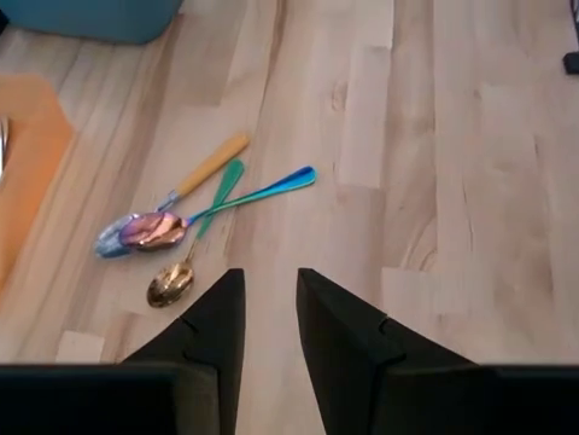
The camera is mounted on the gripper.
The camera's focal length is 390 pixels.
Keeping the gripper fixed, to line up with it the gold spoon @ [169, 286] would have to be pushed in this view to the right.
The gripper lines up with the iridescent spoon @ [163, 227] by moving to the left.
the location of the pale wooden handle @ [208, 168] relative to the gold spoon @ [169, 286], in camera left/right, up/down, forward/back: 3 centimetres right, 11 centimetres up and 6 centimetres forward
